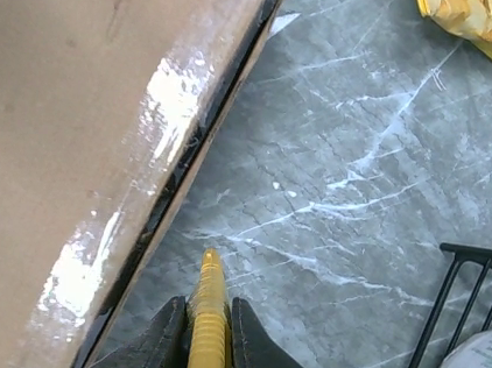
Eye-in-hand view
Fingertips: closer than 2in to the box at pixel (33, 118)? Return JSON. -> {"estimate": false}
